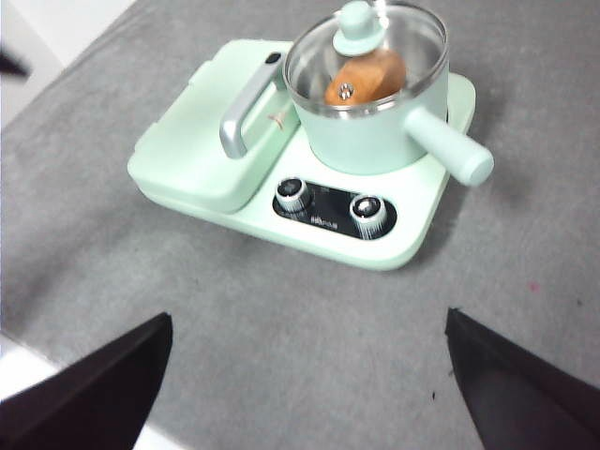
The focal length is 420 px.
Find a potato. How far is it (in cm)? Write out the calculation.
Position in the image: (368, 77)
Edges: (323, 95), (404, 65)
Span in pixels = √((404 − 323)² + (95 − 65)²) = 86 px
True span ≈ 8.2 cm
Distance from the camera = focal length × true span / span in pixels = 420 × 8.2 / 86 = 40.0 cm
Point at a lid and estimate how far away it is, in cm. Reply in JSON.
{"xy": [367, 51], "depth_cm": 38.0}
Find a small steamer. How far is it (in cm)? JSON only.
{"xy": [376, 130], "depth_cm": 38.0}
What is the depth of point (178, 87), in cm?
72.9
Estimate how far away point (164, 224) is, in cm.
55.3
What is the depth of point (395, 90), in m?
0.401
